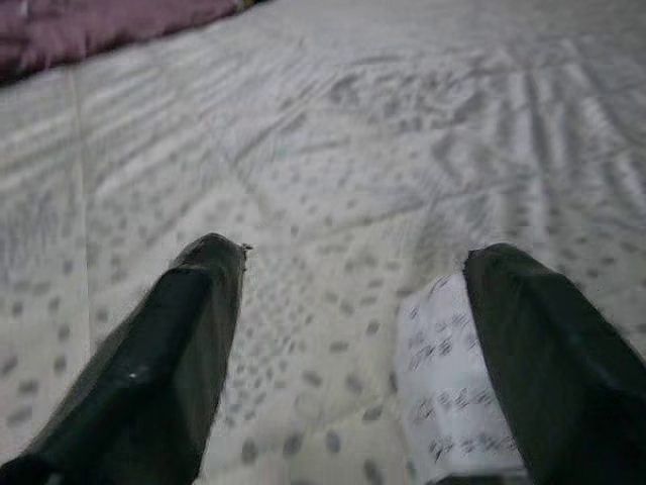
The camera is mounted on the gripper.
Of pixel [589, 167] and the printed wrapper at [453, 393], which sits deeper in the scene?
pixel [589, 167]
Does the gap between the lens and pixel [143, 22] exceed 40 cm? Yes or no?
yes
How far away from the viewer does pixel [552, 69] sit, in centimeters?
49.4
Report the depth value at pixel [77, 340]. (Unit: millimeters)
182
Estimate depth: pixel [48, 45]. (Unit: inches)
19.6
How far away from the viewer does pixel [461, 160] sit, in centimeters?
31.3
